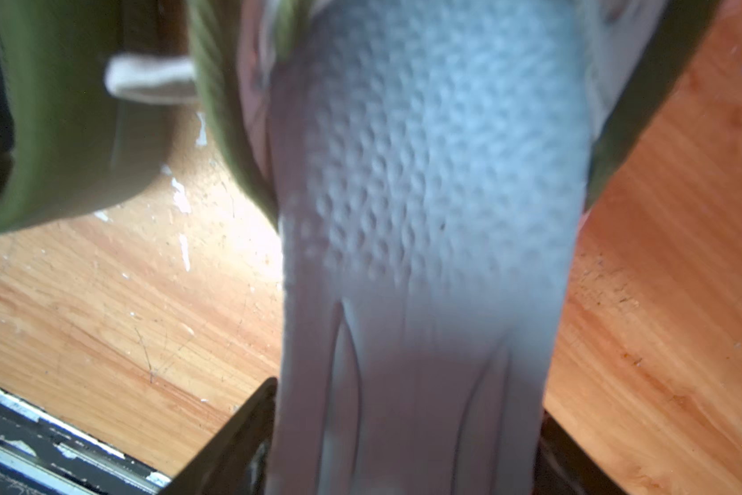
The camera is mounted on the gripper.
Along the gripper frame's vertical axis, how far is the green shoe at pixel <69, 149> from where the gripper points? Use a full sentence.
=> Aligning the fingers with the green shoe at pixel <69, 149>, as seen in the wrist camera, takes a vertical move of 2.5in up.
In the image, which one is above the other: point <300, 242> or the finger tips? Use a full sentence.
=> In the image, point <300, 242> is above the finger tips.
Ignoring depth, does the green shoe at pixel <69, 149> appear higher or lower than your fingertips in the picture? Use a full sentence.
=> The green shoe at pixel <69, 149> is higher in the picture.
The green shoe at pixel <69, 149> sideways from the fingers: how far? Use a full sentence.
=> With respect to the gripper tips, the lateral displacement of the green shoe at pixel <69, 149> is 4.3in to the left.
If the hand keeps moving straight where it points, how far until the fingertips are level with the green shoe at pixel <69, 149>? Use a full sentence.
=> Looking down the gripper's axis, the fingertips are behind the green shoe at pixel <69, 149> by 1.4in.
